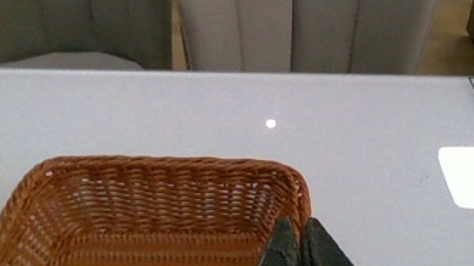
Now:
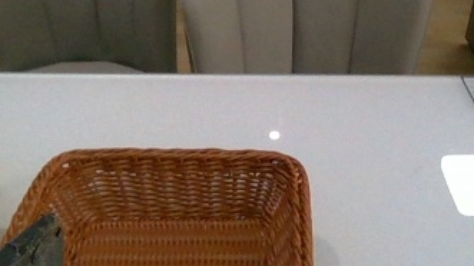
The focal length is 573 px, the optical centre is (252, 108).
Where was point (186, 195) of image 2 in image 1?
[178, 206]
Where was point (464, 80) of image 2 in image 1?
[472, 81]
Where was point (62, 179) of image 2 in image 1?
[45, 188]
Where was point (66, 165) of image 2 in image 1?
[50, 173]
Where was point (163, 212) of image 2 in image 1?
[154, 224]
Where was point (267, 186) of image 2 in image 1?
[264, 198]
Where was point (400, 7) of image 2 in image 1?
[404, 1]
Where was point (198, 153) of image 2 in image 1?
[191, 162]
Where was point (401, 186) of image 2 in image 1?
[406, 196]
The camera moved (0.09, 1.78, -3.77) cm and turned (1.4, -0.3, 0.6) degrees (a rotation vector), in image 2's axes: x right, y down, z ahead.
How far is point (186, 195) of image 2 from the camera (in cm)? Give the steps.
In image 1: (178, 206)
Lens distortion: small
Without the rotation = (178, 206) rotated by (-1.4, 0.3, -0.6) degrees = (182, 221)
Parallax in y = 221 - 195 = 26 px
Pixels from centre = 221 - 108 = 113 px
Depth = (focal length * move down - pixels from centre * move ahead) / parallax = (573 * 1.78 - 113 * (-3.77)) / 26 = (1019.94 - (-426.01)) / 26 = 1445.95 / 26 = 55.6 cm
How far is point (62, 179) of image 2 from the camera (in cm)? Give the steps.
In image 1: (45, 188)
Lens distortion: small
Without the rotation = (45, 188) rotated by (-1.4, 0.3, -0.6) degrees = (49, 204)
Parallax in y = 204 - 179 = 25 px
Pixels from centre = 204 - 108 = 96 px
Depth = (focal length * move down - pixels from centre * move ahead) / parallax = (573 * 1.78 - 96 * (-3.77)) / 25 = (1019.94 - (-361.92)) / 25 = 1381.86 / 25 = 55.3 cm
